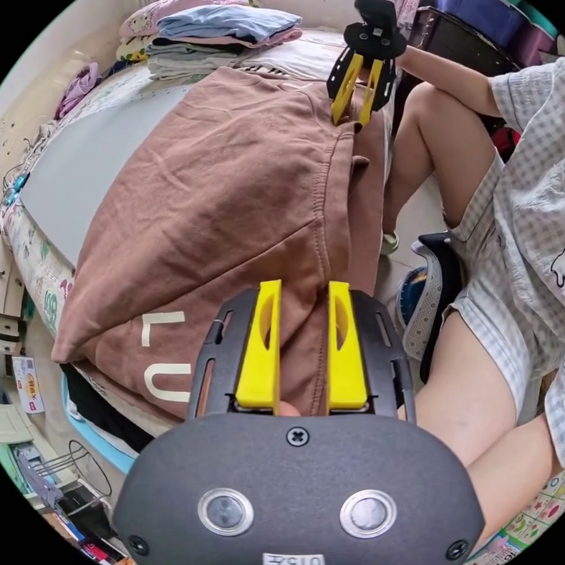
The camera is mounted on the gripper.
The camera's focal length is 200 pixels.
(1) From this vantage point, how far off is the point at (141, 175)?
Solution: 27.1 cm
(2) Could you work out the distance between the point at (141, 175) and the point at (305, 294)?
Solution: 34.1 cm
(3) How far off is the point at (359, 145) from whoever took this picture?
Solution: 27.5 cm
